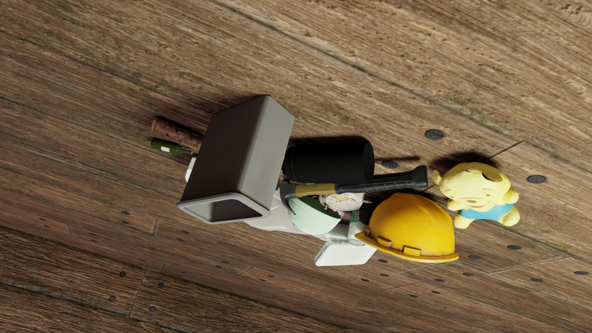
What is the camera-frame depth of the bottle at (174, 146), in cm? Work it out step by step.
Opposite edges: (151, 142), (192, 152)
Real size parallel to the image plane: about 10.8 cm
Size in the image = sqrt((192 - 151)^2 + (152 - 142)^2) = 42 px
Focal length: about 420 px
Depth = focal length * real size / size in the image = 420 * 10.8 / 42 = 108.0 cm
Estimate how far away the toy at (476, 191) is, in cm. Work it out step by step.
Opposite edges: (442, 194), (518, 194)
Real size parallel to the image plane: about 15.8 cm
Size in the image = 518 - 442 = 76 px
Depth = focal length * real size / size in the image = 420 * 15.8 / 76 = 87.3 cm
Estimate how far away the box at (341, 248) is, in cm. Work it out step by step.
Opposite edges: (315, 264), (365, 225)
Real size parallel to the image plane: about 18.4 cm
Size in the image = sqrt((365 - 315)^2 + (264 - 225)^2) = 63 px
Depth = focal length * real size / size in the image = 420 * 18.4 / 63 = 122.7 cm
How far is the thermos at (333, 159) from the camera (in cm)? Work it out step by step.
Opposite edges: (283, 162), (374, 161)
Real size parallel to the image plane: about 19.6 cm
Size in the image = sqrt((374 - 283)^2 + (162 - 161)^2) = 91 px
Depth = focal length * real size / size in the image = 420 * 19.6 / 91 = 90.5 cm
